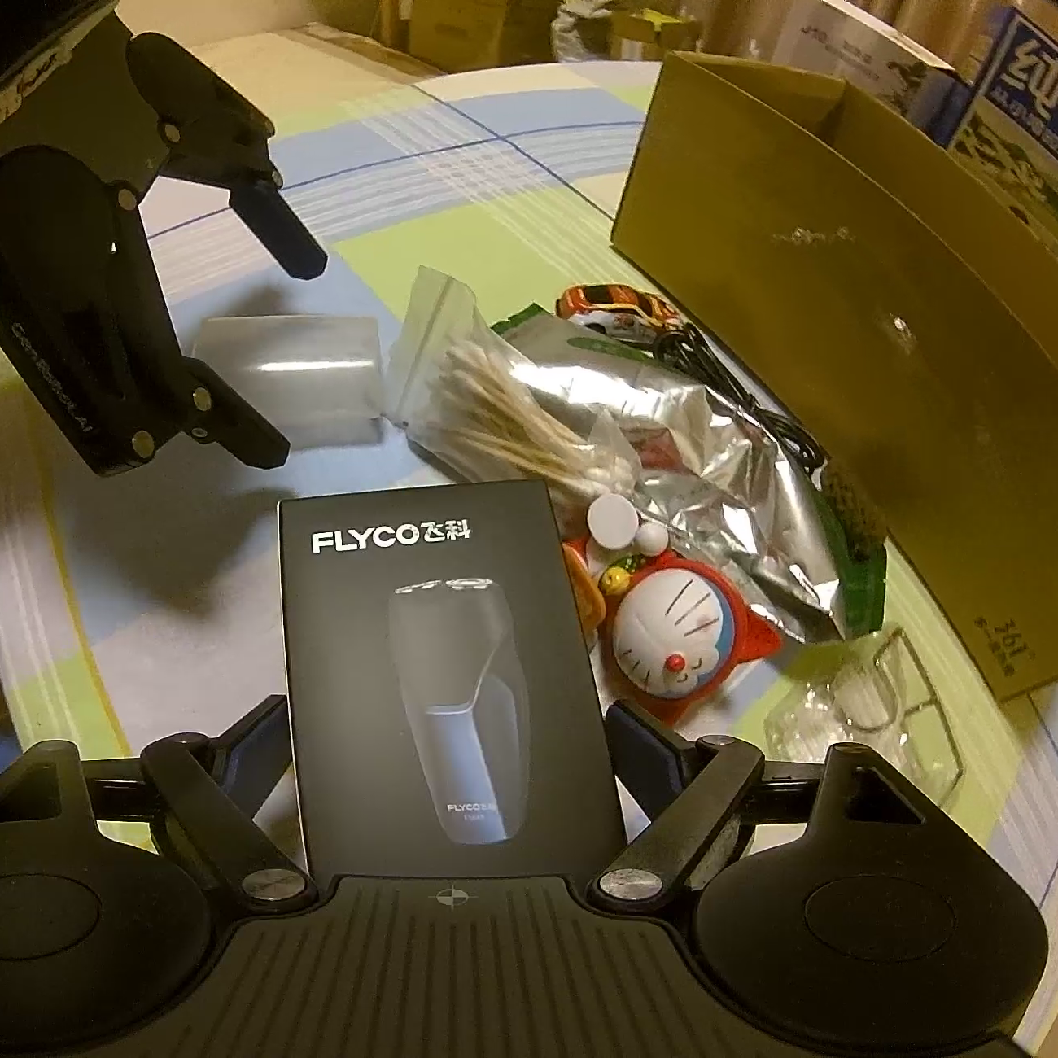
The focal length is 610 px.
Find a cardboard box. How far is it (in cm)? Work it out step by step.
Position in the image: (450, 747)
Edge pixels: (290, 703), (592, 679)
Size in pixels = √((592 - 290)² + (703 - 679)²) = 303 px
Real size ≈ 6.6 cm
Depth = focal length · real size / size in pixels = 610 · 6.6 / 303 = 13.3 cm
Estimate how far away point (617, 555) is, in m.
0.185
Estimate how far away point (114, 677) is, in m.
0.183
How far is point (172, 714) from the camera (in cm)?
18.1
